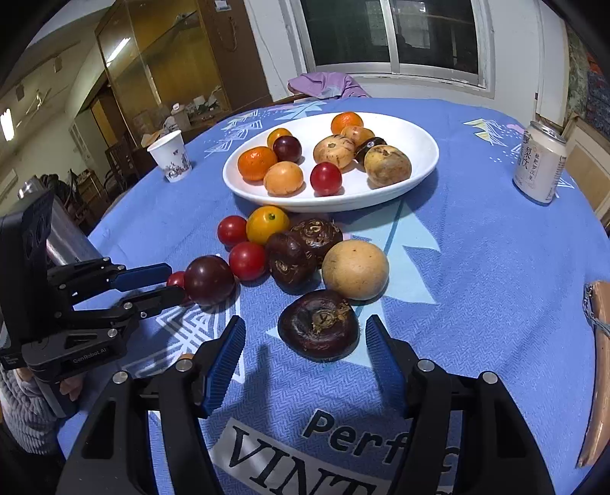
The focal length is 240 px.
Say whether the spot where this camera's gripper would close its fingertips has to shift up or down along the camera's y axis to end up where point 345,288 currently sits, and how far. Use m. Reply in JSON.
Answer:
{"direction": "up", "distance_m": 0.019}

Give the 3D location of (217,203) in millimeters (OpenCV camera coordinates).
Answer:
(-113, -71, 275)

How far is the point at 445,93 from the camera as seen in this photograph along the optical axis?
0.873 m

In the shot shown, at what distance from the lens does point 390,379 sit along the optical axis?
8.1cm

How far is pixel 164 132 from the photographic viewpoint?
1.161 metres

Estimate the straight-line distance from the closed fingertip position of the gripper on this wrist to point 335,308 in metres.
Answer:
0.018

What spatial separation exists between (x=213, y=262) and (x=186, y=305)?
0.057 meters

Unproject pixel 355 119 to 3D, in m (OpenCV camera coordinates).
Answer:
(0.066, -0.191, 0.275)

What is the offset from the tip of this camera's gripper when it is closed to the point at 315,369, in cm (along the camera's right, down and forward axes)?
(0.4, 2.9, 0.1)

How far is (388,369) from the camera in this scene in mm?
85

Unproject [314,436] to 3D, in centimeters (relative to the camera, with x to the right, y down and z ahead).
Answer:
(0.4, 9.8, 10.3)

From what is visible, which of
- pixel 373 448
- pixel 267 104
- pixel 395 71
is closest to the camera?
pixel 373 448

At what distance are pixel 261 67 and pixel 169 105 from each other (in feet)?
2.867

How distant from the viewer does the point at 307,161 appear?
0.283 metres

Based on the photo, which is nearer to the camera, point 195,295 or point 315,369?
point 315,369

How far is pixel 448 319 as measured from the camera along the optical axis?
129mm

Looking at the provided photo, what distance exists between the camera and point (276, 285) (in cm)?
17.2

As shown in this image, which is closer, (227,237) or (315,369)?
(315,369)

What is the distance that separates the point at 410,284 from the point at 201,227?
0.222 m

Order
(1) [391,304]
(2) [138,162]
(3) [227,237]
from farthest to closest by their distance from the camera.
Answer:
(2) [138,162] > (3) [227,237] > (1) [391,304]

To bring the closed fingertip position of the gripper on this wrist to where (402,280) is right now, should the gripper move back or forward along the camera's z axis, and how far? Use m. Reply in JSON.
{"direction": "forward", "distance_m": 0.028}

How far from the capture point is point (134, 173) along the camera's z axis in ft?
4.646

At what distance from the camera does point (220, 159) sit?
38.8 cm

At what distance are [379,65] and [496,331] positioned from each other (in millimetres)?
1518

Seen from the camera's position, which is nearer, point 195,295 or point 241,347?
point 241,347

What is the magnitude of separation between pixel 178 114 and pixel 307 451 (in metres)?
1.532

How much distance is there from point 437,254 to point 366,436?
0.139 meters
